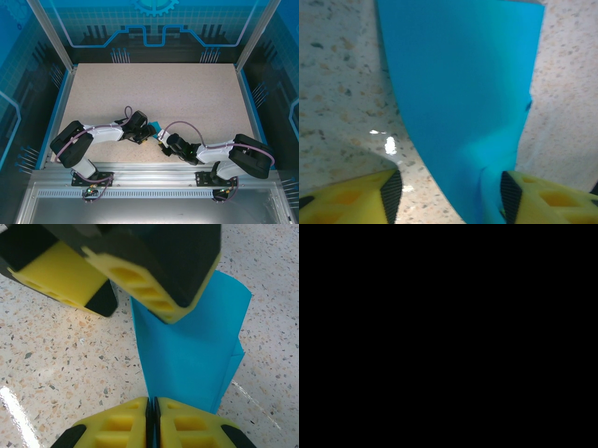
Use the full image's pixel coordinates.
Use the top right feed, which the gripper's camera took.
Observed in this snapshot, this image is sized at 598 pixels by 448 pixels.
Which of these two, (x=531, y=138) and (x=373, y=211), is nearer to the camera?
(x=373, y=211)

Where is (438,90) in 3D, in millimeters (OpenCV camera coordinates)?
(-4, -10, 85)

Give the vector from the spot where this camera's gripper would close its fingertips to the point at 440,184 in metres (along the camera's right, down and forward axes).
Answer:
(-0.006, 0.011, 0.020)

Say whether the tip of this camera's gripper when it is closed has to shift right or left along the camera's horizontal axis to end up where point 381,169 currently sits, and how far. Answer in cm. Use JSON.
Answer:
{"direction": "left", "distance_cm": 3.3}

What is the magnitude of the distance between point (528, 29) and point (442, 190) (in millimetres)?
110

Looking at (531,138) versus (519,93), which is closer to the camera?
(519,93)

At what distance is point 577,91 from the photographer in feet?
0.57

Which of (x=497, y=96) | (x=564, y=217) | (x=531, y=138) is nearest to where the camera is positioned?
(x=564, y=217)

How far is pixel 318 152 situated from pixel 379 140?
22 millimetres

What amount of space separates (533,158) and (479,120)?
10.7 centimetres

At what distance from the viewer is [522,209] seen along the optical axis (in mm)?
67

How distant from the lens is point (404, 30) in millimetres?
66

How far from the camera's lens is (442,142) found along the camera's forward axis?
0.10 m

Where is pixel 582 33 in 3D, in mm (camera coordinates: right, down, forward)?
(101, -59, 136)

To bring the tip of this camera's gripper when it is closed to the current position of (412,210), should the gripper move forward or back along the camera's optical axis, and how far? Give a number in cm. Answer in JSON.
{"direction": "forward", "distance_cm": 1.8}

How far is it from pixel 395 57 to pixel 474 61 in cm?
3.9

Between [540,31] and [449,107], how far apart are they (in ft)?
0.24

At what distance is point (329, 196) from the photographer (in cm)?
6.4

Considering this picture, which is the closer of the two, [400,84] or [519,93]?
[400,84]

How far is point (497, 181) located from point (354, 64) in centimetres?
13.2

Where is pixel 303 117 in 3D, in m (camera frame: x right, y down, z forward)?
(-0.048, 0.002, 0.060)

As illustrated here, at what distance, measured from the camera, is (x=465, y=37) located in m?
0.08

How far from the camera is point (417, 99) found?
8.1 centimetres

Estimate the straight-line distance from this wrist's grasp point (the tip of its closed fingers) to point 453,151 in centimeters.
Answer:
1.7

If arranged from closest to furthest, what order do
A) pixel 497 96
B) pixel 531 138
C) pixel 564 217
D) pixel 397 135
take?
pixel 564 217, pixel 397 135, pixel 497 96, pixel 531 138

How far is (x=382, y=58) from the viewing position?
66mm

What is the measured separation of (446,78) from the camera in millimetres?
84
